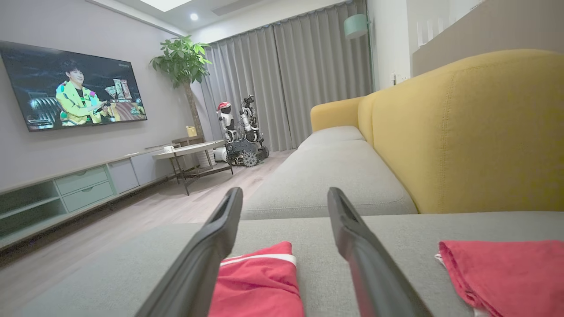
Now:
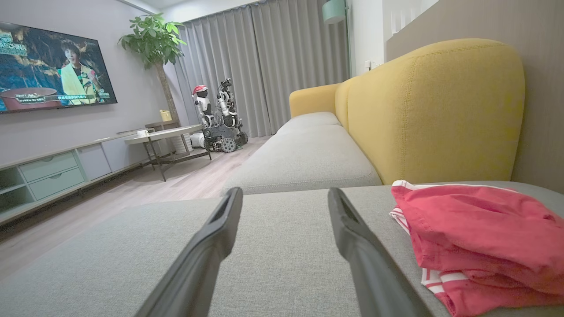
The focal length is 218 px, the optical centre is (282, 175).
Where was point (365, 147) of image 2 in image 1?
[394, 166]
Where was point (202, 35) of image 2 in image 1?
[227, 55]
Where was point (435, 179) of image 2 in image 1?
[481, 208]
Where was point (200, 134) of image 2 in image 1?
[223, 149]
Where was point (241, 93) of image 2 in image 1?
[263, 108]
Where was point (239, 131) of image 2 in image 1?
[260, 145]
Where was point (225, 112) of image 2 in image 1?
[247, 128]
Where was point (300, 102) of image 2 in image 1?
[322, 117]
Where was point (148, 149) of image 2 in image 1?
[173, 163]
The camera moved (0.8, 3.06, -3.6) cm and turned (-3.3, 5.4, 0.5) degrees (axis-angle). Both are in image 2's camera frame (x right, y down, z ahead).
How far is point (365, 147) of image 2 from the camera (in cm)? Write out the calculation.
Match in image 1: (394, 166)
Lens distortion: small
Corrected for the turn = (394, 166) rotated by (3.3, -5.4, -0.5) degrees = (369, 153)
Disparity in y = 153 - 147 = 6 px, too small to triangulate
Depth by eye ≈ 96.7 cm
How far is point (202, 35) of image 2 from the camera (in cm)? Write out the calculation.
Match in image 1: (227, 55)
Lens distortion: small
Corrected for the turn = (227, 55) rotated by (3.3, -5.4, -0.5) degrees = (201, 35)
Disparity in x = 201 - 202 = -1 px, too small to triangulate
Depth by eye ≈ 357.2 cm
